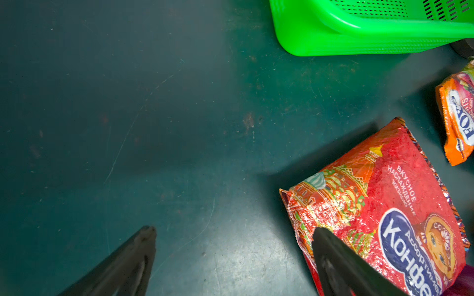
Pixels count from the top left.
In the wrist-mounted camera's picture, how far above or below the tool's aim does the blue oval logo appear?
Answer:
Seen from the wrist camera, the blue oval logo sits off the gripper axis vertically, at 4.2 in down.
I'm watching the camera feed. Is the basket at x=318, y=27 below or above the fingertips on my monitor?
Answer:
In the 2D image, the basket at x=318, y=27 is above the fingertips.
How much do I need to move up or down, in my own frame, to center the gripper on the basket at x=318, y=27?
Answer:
Measured in the wrist cam image, the basket's vertical distance from the end effector's aim line is 4.4 in up.
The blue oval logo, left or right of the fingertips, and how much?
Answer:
To line the gripper up with the blue oval logo, it needs to move 7.8 in to the right.
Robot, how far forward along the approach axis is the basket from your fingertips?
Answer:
The forward offset of the basket from the gripper's fingertips along the gripper's pointing direction is 5.8 in.
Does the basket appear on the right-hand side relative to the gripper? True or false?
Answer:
True.
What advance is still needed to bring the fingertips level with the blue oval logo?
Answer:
Along where the gripper points, the separation between its tips and the blue oval logo is 2.0 in.
